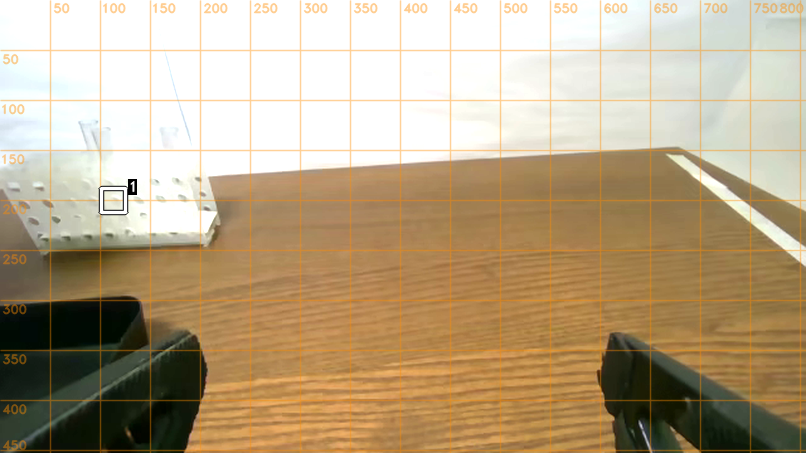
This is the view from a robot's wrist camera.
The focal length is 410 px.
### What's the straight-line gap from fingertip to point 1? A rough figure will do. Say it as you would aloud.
Forty-four centimetres

